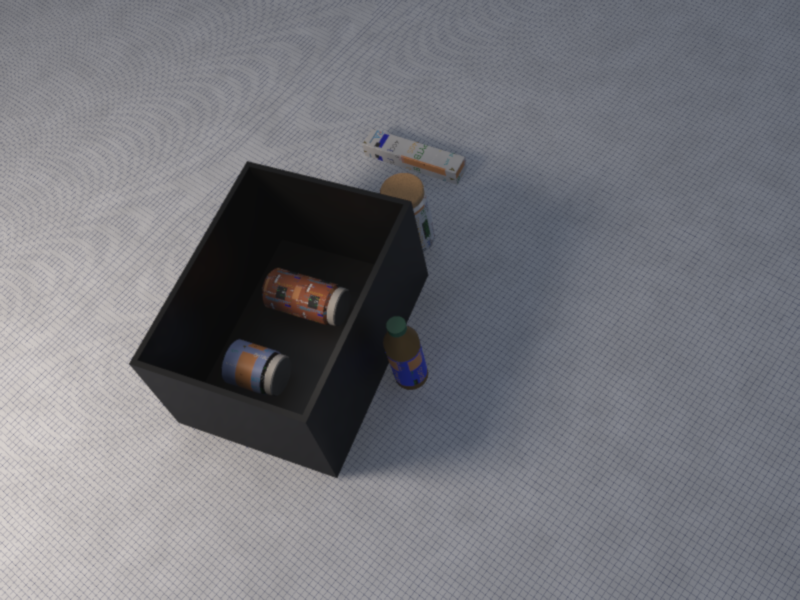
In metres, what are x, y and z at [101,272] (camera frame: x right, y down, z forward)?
(-0.562, -0.052, 1.839)

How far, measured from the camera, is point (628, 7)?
6.516 feet

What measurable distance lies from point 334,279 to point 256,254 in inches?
5.71

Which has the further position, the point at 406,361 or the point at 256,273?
the point at 256,273

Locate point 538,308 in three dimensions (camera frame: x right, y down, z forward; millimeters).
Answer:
(235, 14, 1660)

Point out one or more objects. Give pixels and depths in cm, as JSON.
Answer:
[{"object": "bottle", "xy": [405, 354], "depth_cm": 151.4}, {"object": "box", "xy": [415, 156], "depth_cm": 182.4}]

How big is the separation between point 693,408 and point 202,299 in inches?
31.66

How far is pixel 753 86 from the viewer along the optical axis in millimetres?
1835

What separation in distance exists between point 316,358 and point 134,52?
906mm

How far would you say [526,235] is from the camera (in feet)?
5.71

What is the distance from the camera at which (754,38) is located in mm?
1895

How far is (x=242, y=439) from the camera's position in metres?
1.58

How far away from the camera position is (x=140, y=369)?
1.46 metres

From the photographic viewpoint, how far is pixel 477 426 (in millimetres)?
1566

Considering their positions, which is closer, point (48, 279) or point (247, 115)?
point (48, 279)

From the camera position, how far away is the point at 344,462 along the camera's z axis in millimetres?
1569

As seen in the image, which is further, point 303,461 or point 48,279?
point 48,279

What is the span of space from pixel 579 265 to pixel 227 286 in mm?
607
